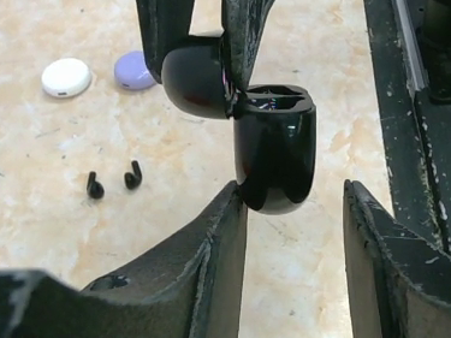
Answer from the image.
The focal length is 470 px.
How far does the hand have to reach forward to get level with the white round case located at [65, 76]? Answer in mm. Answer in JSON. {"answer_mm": 278}
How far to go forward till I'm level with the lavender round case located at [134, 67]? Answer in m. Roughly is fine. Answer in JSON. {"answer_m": 0.29}
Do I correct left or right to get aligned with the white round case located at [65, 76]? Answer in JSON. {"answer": "left"}
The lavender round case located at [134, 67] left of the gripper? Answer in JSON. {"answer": true}
